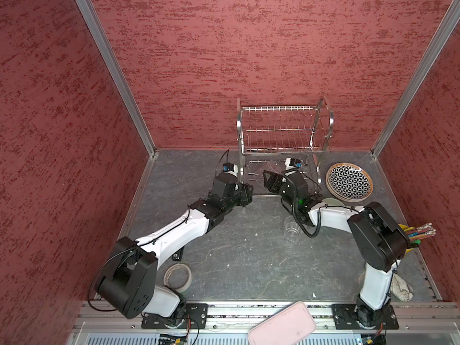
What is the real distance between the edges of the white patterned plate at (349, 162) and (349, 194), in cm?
16.2
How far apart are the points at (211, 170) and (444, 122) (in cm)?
95.3
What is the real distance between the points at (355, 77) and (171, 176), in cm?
92.3
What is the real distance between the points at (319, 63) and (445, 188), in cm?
64.1
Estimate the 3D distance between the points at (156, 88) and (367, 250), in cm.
97.4
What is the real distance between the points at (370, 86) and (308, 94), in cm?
25.8
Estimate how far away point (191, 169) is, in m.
1.142
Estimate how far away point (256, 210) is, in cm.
101.4
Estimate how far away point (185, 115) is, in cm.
109.3
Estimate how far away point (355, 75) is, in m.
0.943
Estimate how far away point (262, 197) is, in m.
1.046
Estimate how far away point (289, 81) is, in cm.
95.6
